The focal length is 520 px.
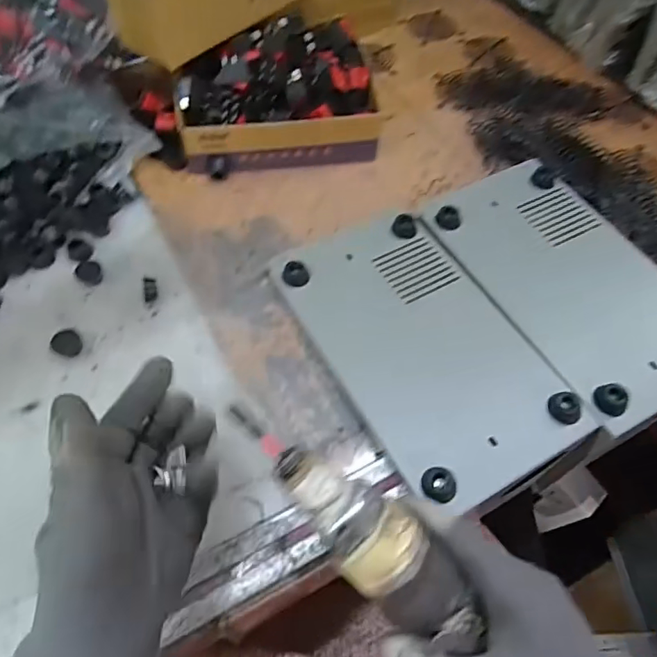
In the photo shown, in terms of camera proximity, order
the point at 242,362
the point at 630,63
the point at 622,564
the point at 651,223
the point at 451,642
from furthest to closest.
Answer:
the point at 622,564 → the point at 630,63 → the point at 651,223 → the point at 242,362 → the point at 451,642

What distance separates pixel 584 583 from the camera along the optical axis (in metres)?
0.83

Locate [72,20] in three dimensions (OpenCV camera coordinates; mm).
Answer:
(-272, -328, 555)

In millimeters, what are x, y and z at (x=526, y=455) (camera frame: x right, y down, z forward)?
(146, 94, 384)

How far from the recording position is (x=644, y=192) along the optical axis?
1.724ft

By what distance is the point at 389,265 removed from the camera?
48.1cm

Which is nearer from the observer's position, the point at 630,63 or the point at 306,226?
the point at 306,226

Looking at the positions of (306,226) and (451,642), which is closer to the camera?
(451,642)

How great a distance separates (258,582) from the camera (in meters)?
0.36

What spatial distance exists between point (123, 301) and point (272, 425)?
187 millimetres

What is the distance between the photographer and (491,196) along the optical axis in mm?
525

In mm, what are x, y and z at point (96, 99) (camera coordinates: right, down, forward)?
(-249, -246, 561)

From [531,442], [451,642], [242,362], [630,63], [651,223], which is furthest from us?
[630,63]

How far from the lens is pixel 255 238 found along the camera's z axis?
52.0 cm

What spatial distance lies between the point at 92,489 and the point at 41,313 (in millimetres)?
280

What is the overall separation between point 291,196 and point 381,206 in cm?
9.6

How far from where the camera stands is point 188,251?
1.669 ft

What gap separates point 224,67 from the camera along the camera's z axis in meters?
0.54

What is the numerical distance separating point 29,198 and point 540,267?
19.58 inches

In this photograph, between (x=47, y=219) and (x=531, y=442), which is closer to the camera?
(x=531, y=442)

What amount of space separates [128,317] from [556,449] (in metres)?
0.37

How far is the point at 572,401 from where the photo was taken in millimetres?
396
